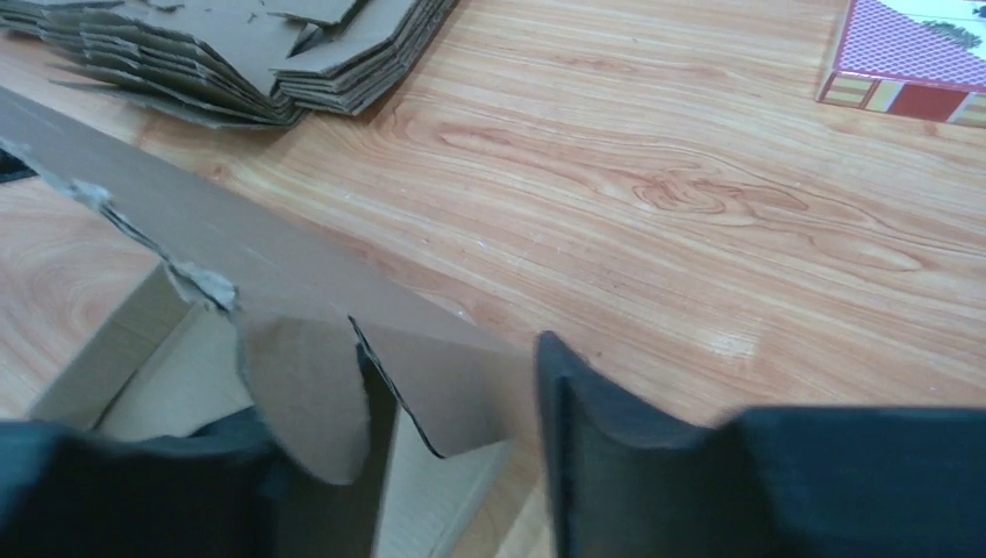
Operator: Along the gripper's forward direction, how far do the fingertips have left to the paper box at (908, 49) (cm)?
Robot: Approximately 16 cm.
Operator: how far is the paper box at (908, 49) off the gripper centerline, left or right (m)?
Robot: Maybe 0.22 m to the right.
